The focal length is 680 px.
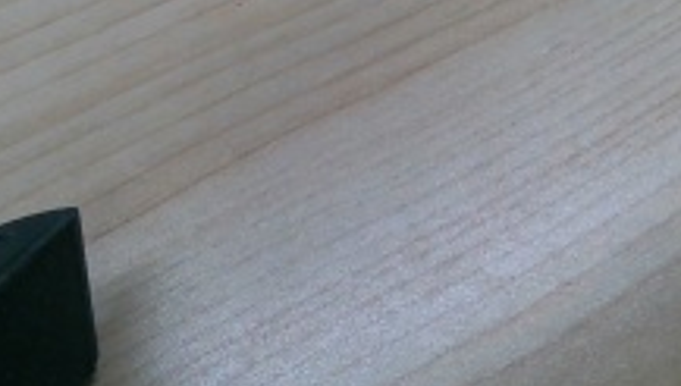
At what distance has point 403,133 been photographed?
0.438 feet

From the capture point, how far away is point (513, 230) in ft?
0.411

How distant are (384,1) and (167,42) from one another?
0.047 metres

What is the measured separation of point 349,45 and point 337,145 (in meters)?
0.024

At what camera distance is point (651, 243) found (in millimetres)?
124

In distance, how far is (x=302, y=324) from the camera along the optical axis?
11.8cm

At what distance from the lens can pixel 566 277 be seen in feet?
0.399

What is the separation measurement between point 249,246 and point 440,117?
1.79 inches

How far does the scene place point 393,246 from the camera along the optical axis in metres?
0.124

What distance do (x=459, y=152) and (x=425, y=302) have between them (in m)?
0.031

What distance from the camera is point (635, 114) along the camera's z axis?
136mm

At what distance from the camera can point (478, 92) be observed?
0.452 feet

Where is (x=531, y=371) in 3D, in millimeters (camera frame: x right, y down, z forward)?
(32, 30, 114)

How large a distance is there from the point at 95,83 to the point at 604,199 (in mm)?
102

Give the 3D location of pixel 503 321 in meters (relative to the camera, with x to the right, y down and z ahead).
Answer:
(0.028, 0.022, 0.118)

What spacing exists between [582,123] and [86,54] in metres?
0.102

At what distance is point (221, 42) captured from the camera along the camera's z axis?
142 mm

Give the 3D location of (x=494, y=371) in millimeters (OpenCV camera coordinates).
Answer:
(26, 30, 114)
